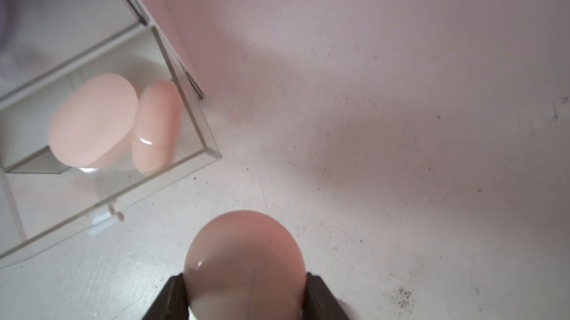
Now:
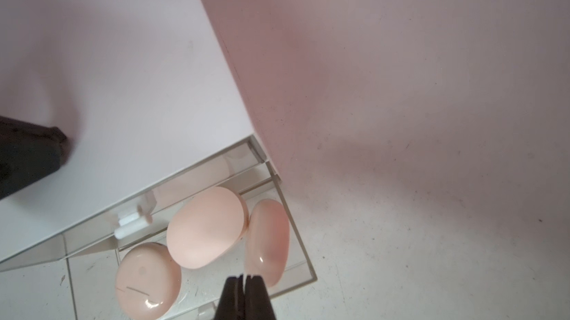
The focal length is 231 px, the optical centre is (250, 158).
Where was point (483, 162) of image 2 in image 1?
[396, 67]
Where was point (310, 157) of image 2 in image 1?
[234, 69]
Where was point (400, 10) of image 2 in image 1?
out of view
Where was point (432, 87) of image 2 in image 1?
out of view
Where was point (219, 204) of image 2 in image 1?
[109, 95]
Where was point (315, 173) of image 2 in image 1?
[239, 85]
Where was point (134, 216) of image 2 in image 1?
out of view
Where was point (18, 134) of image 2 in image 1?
moved
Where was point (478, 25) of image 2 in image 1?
out of view
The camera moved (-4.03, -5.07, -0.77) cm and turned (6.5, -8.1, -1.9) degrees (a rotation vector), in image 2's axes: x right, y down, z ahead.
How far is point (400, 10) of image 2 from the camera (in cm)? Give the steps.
In image 1: out of view, so can't triangulate
Depth by eye ~ 23.7 cm
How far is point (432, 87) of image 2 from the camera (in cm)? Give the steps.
In image 1: out of view, so can't triangulate
Depth by eye ~ 21.6 cm
